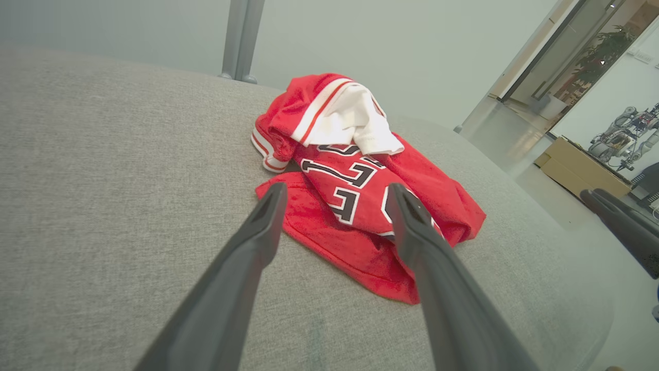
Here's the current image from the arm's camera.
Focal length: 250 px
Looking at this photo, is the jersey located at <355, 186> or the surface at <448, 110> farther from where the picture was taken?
The surface at <448, 110>.
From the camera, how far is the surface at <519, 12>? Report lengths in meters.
Approximately 0.830 m.
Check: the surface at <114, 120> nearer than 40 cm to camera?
Yes.
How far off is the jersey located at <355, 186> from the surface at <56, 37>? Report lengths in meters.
Approximately 0.704 m.
